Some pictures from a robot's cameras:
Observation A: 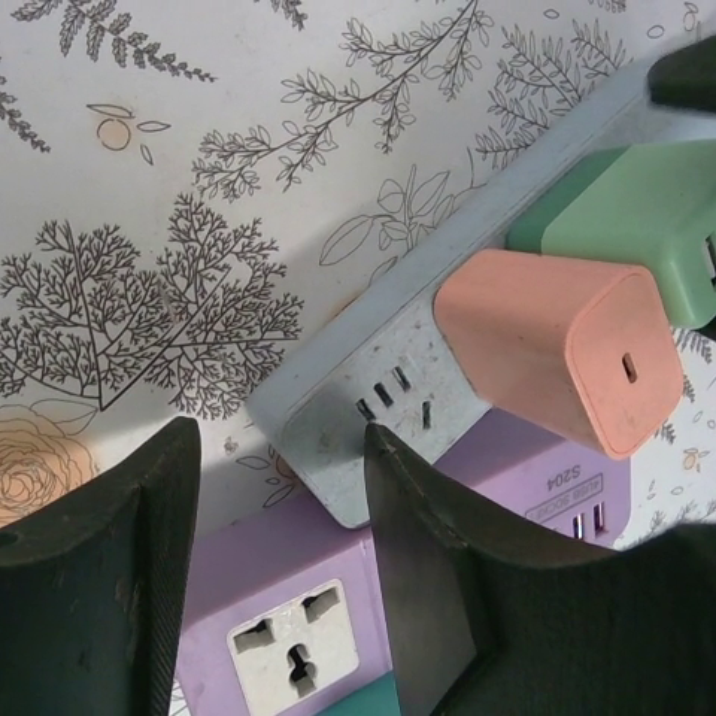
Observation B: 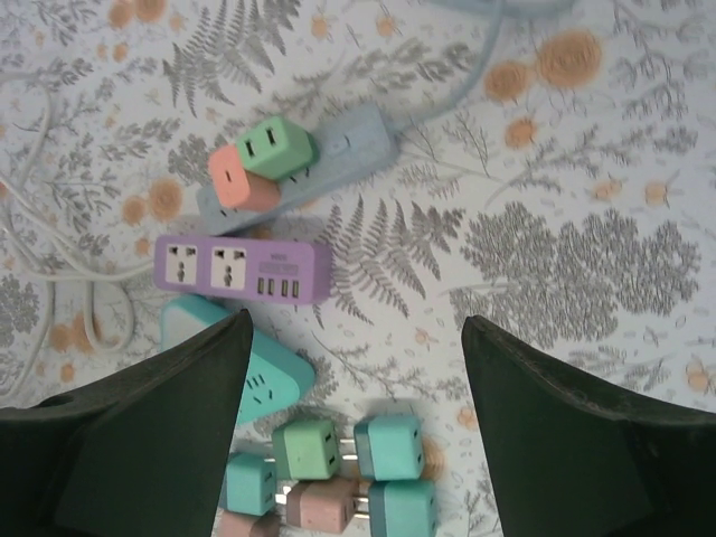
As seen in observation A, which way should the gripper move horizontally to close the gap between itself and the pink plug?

right

